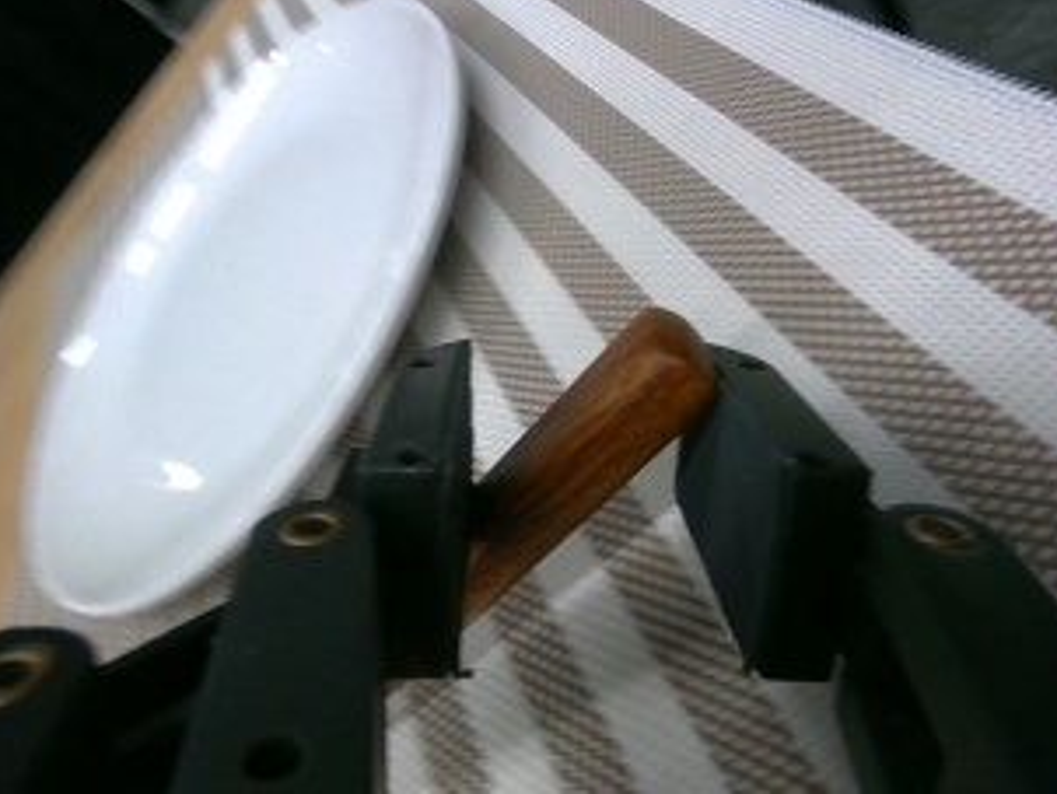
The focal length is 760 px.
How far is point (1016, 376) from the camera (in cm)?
9.7
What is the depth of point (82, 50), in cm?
188.9
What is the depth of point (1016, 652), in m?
0.054
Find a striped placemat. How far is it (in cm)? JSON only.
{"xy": [754, 169], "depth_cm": 13.8}
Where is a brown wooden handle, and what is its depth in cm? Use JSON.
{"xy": [642, 393], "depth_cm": 8.6}
